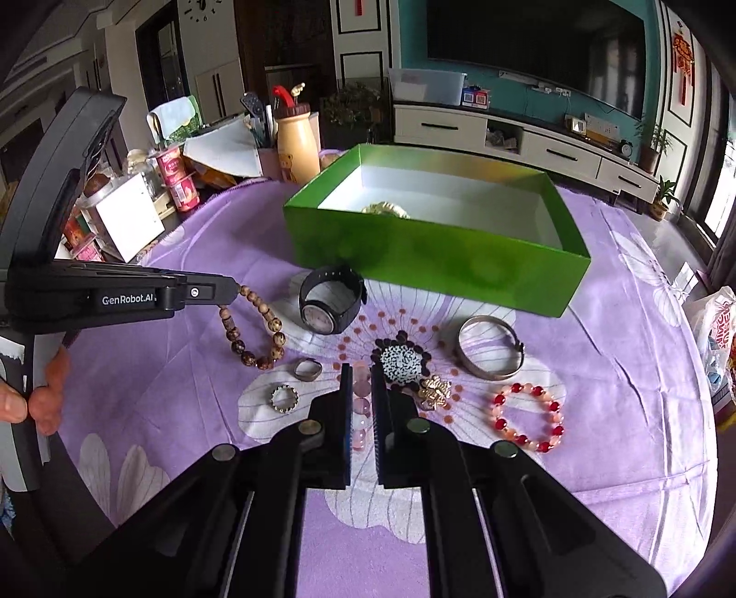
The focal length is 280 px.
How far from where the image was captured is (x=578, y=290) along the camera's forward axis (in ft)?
0.820

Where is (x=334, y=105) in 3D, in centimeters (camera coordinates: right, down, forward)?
(-20.6, -137.0, 165.5)

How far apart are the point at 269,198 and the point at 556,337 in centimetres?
43.5

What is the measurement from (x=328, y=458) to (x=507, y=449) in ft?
0.156

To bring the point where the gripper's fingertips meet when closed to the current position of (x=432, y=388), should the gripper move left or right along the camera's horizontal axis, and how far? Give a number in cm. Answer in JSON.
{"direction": "right", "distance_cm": 4.6}

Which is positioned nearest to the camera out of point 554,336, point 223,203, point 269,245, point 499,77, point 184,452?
point 184,452

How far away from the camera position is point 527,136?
134.6 cm

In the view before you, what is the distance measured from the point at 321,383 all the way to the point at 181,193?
45.7cm

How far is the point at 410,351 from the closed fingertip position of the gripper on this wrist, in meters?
0.095

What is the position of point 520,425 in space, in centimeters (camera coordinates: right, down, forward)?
(11.2, 9.0, 16.5)

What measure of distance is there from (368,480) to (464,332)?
0.140 meters

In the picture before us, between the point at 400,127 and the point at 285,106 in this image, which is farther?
the point at 400,127

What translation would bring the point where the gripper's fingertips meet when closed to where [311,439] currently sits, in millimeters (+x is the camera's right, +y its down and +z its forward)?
(-15, 2, -60)

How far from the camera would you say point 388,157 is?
37.3 cm

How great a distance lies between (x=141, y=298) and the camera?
94 millimetres

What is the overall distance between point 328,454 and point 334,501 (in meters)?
0.111

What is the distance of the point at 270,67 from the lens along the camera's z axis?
217.0 cm

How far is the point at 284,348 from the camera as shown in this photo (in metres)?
0.225

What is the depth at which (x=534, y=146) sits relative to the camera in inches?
53.87

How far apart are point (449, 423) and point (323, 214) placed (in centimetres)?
19.3

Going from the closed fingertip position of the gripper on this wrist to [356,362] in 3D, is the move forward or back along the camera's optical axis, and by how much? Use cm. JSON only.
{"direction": "forward", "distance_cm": 8.5}

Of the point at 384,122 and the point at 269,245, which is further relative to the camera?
the point at 384,122

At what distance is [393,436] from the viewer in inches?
2.86

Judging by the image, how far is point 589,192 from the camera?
4.650ft

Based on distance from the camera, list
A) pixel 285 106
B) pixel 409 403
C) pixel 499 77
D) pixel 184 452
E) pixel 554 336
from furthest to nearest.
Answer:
pixel 499 77 > pixel 285 106 > pixel 554 336 > pixel 184 452 > pixel 409 403

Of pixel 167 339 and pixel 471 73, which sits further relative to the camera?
pixel 471 73

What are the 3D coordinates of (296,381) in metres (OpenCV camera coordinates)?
(-0.051, 0.062, 0.204)
